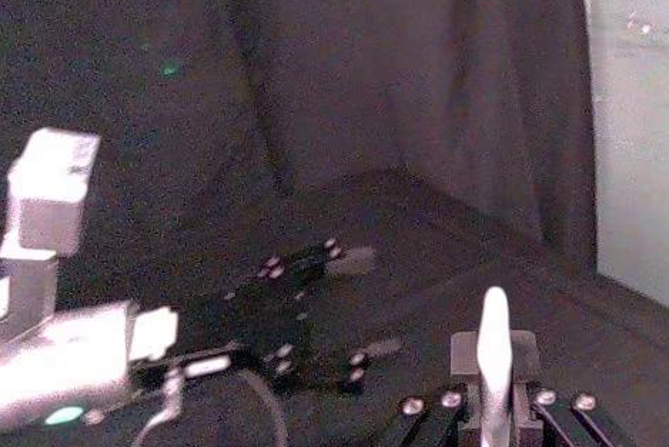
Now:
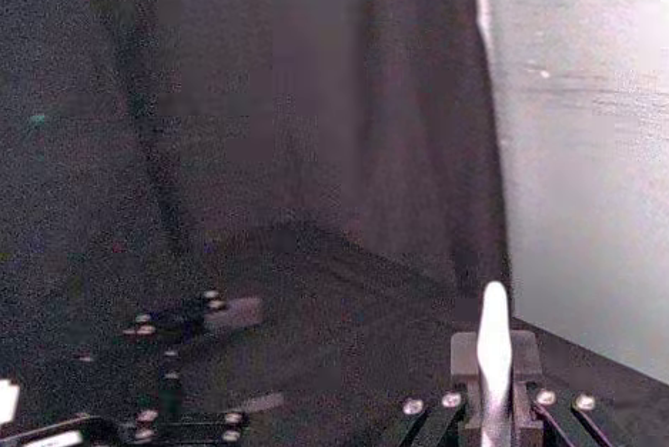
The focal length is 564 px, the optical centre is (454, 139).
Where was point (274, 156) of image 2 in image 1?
[370, 105]
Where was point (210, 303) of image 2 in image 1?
[330, 251]
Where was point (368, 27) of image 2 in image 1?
out of view
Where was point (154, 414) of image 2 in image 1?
[290, 351]
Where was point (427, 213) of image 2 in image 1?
[515, 166]
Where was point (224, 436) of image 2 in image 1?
[350, 373]
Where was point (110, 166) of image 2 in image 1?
[224, 111]
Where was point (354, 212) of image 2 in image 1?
[445, 161]
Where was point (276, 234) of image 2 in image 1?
[371, 180]
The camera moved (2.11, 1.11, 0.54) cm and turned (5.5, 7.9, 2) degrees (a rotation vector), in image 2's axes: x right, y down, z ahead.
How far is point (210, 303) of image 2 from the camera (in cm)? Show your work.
Match in image 1: (330, 251)
Lens distortion: small
Corrected for the turn = (330, 251) rotated by (-5.5, -7.9, -2) degrees = (246, 321)
Parallax in x = 246 - 210 = 36 px
Pixels from centre = 246 - 454 = -208 px
Depth = (focal length * move right - pixels from centre * move ahead) / parallax = (564 * 2.11 - (-208) * 0.54) / 36 = (1190.04 - (-112.32)) / 36 = 1302.36 / 36 = 36.2 cm
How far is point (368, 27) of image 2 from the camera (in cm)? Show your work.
Match in image 1: out of view, so can't triangulate
Depth by eye: about 82.8 cm
